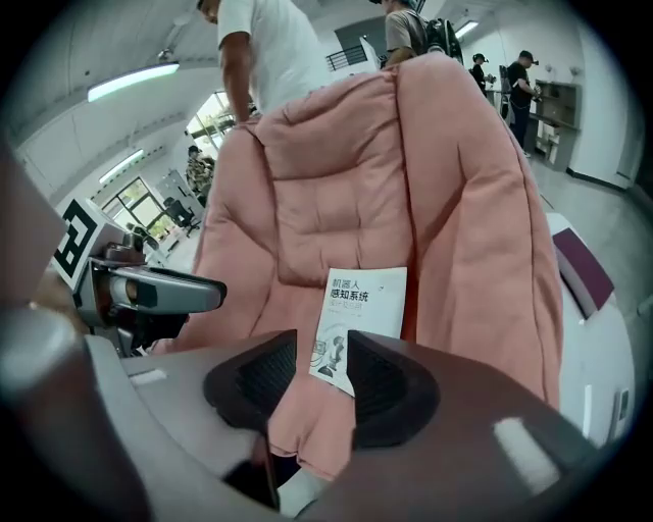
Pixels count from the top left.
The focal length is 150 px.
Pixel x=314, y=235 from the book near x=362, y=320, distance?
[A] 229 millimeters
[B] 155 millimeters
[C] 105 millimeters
[A]

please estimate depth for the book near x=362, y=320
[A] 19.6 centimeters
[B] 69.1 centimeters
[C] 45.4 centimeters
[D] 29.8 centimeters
[D]

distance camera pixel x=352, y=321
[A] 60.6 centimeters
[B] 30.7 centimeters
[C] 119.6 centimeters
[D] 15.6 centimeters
[B]

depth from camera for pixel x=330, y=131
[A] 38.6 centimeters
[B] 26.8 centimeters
[B]

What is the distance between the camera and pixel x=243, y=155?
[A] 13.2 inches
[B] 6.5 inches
[A]

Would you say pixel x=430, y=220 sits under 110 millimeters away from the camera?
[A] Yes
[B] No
[B]

